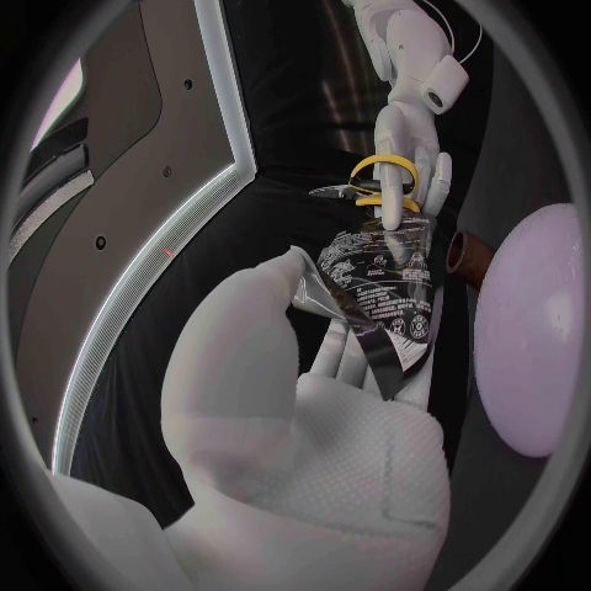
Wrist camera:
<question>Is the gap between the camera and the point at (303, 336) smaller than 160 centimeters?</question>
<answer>yes</answer>
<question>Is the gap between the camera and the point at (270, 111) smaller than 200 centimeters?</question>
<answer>yes</answer>
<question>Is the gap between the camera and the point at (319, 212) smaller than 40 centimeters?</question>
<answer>no</answer>
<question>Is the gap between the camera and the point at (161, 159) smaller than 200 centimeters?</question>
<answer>yes</answer>
